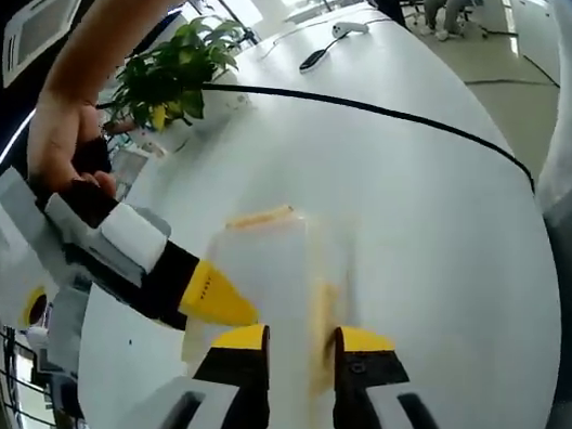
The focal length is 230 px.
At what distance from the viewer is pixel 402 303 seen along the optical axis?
0.503ft

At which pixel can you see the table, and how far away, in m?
[438,235], 0.164 m

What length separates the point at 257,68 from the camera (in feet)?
2.723

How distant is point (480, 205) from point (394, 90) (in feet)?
0.783

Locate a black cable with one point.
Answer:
(394, 114)

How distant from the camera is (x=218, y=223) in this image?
33.8cm

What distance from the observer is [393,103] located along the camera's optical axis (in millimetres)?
281

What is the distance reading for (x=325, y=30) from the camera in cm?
76.1

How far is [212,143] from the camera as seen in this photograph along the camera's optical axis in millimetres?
542

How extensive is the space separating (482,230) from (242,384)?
20.3 centimetres

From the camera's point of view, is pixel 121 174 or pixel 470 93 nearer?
pixel 470 93

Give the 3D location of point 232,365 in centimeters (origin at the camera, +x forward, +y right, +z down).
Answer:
(7.0, -2.1, 5.6)

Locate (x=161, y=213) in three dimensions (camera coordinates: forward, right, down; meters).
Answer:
(0.496, -0.300, -0.003)

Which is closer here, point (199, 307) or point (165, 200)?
point (199, 307)

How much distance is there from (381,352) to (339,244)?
14.1 centimetres

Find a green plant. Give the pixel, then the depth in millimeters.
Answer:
(170, 73), 407 millimeters

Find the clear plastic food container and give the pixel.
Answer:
[273, 321]

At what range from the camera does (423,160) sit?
0.209 meters

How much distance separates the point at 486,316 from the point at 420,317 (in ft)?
0.184

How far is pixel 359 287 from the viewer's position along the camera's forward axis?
0.181 meters

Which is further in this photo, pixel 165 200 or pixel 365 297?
pixel 165 200
